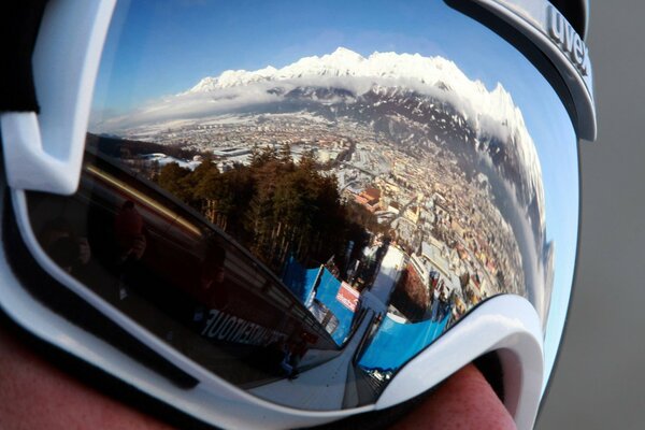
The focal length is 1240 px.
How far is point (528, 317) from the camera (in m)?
0.313
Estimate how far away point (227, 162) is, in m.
0.255
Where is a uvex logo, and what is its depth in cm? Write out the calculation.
Location: (569, 41)
Opposite edges: (548, 5), (588, 74)
Apparent size = √((588 - 548)² + (74 - 5)²) = 80 px
Real size ≈ 2.0 cm
Distance = focal length × real size / apparent size = 1240 × 2.0 / 80 = 31.0 cm
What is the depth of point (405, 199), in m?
0.273
